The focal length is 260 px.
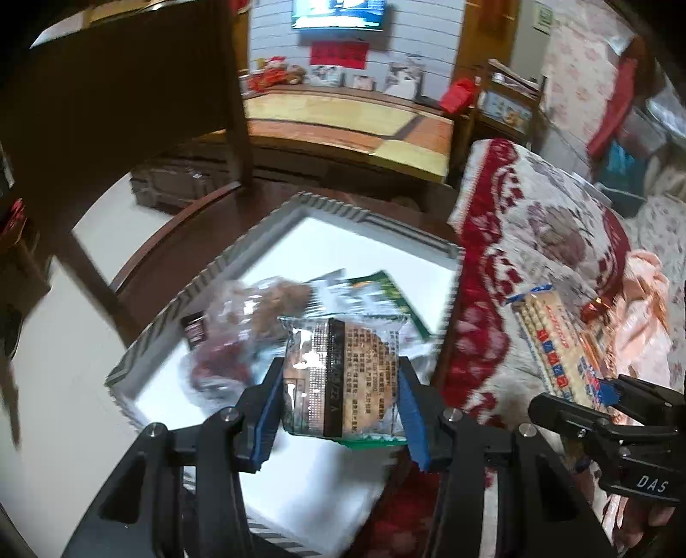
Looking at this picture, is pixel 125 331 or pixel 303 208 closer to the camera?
pixel 125 331

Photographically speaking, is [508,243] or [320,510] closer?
[320,510]

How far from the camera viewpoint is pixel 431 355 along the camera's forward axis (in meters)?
0.193

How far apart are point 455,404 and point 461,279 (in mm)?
171

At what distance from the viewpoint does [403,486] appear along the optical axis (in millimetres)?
169

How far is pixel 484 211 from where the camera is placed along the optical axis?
1.462ft

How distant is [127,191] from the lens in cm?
121.2

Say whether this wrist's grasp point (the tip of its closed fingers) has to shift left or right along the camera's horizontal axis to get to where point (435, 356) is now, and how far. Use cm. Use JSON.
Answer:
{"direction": "right", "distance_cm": 7.4}

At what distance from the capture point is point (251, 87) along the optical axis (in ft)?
3.522

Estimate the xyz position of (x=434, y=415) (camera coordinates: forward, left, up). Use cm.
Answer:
(7.7, -3.2, -3.9)

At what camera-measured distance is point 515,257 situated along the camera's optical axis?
0.361m

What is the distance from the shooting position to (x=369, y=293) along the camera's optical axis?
0.234m

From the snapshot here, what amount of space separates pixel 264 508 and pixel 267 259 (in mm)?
253

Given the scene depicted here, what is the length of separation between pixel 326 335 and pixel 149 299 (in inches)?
10.38

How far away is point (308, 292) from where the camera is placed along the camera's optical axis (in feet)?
0.759

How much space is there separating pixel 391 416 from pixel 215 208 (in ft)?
1.307

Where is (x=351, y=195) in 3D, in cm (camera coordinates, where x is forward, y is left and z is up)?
(40.3, -2.0, 16.3)

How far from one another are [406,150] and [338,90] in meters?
1.357

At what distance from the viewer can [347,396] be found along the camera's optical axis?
9.7 centimetres

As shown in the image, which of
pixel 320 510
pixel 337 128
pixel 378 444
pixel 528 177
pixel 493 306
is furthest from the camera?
pixel 337 128

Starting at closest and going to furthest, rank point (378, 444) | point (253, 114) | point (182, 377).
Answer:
point (378, 444)
point (182, 377)
point (253, 114)

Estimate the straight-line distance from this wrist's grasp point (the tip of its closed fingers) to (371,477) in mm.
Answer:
108

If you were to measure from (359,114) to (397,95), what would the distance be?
3.620 feet

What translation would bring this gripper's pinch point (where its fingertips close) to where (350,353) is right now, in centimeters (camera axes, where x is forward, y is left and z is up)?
(-2.3, -0.5, 1.1)

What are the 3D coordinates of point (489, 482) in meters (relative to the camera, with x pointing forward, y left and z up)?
(0.163, -0.135, -0.167)

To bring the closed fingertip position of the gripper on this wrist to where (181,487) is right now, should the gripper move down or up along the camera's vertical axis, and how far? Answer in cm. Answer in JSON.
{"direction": "down", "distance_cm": 2.6}

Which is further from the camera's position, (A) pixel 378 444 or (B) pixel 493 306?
(B) pixel 493 306
